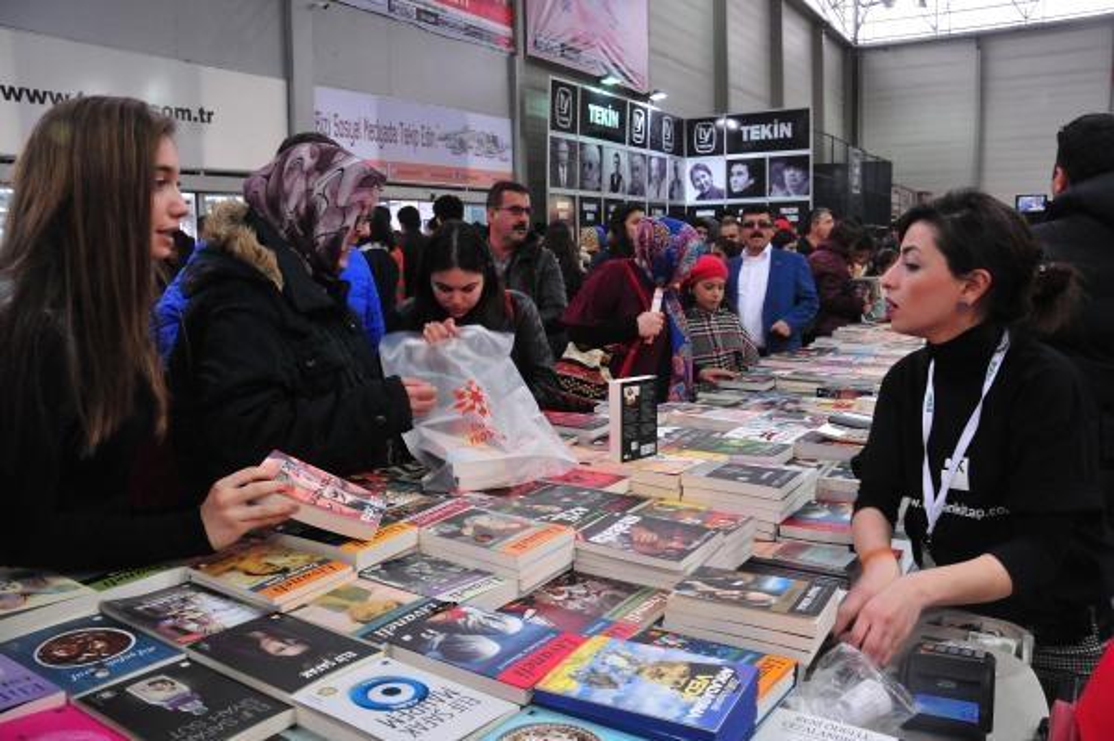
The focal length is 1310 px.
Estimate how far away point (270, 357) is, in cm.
215.7
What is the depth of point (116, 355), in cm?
182.3
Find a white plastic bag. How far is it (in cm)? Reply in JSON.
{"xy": [476, 413], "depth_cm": 250.0}
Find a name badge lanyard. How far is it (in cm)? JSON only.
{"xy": [964, 439], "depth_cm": 202.5}
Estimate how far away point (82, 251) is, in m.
1.802
